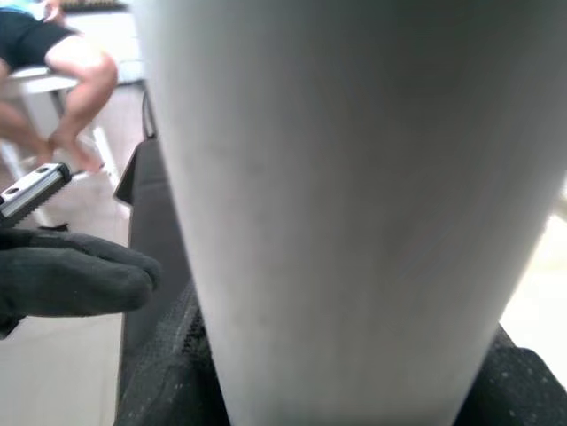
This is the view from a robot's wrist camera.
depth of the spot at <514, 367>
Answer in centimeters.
6.2 cm
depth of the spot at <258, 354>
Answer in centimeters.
6.0 cm
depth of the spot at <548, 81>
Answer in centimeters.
4.0 cm
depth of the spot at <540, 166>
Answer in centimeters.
4.5 cm
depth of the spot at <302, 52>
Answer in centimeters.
4.0 cm
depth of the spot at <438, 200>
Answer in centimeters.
4.4 cm
